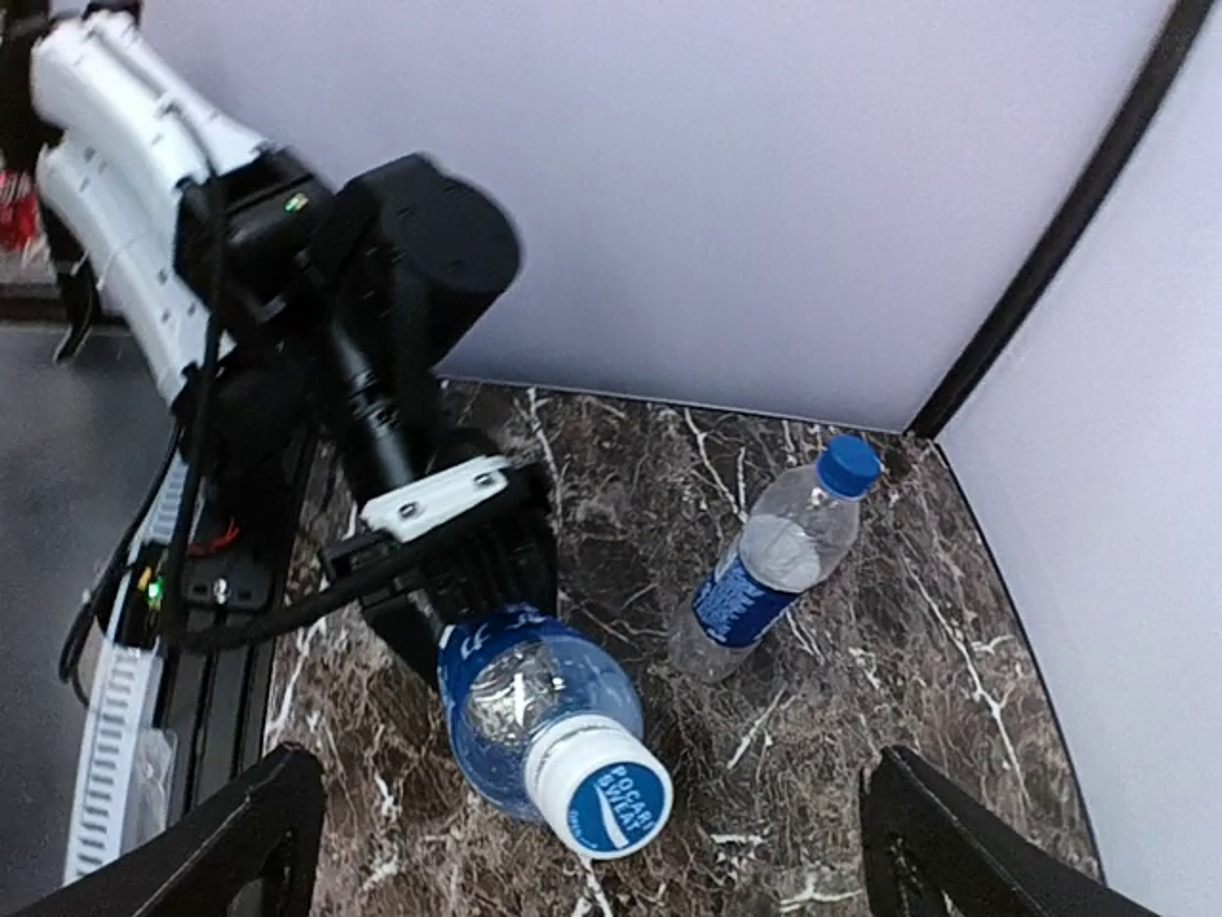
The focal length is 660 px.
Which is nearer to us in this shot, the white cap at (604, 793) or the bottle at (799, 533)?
The white cap is in front.
